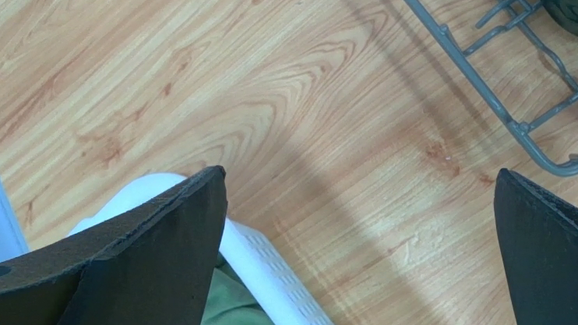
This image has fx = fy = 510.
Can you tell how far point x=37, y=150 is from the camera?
About 44.9 cm.

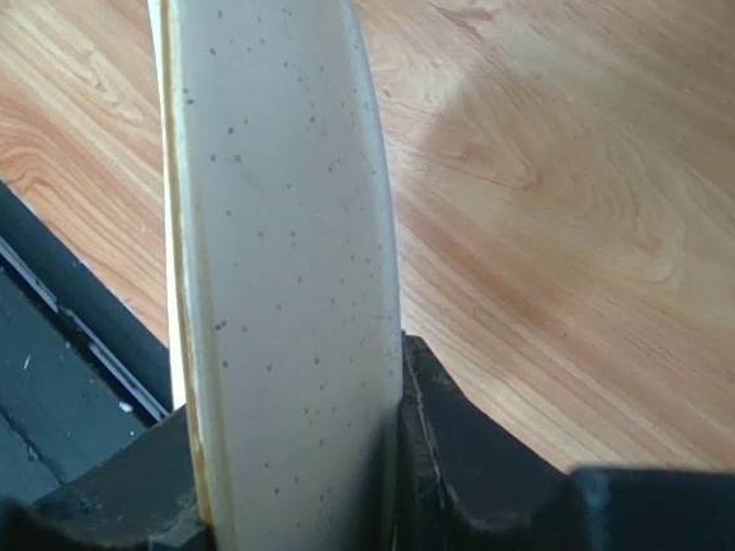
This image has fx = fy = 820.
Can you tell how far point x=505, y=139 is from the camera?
About 31.7 cm.

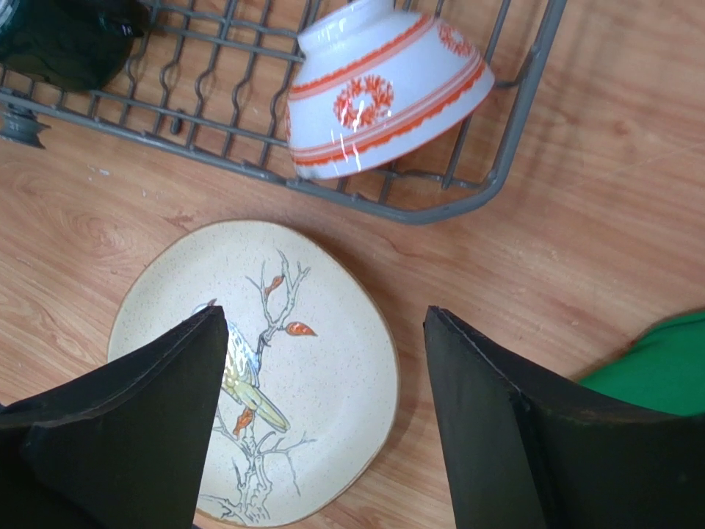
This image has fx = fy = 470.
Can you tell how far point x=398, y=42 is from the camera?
About 21.0 cm.

